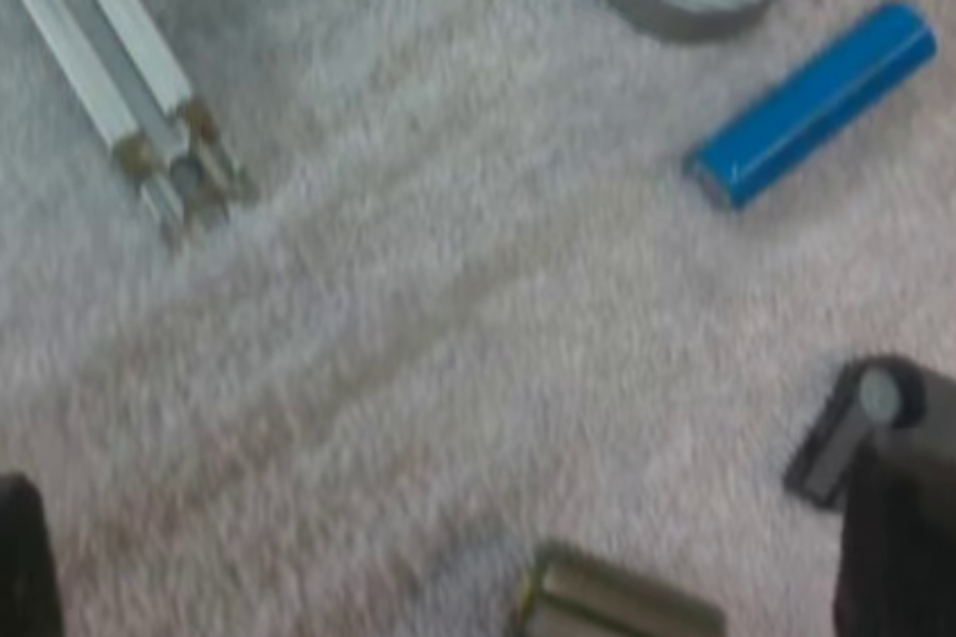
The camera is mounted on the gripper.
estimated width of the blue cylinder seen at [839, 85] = 0.018m.
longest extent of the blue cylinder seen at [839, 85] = 0.068m.
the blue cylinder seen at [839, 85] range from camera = 0.338m.
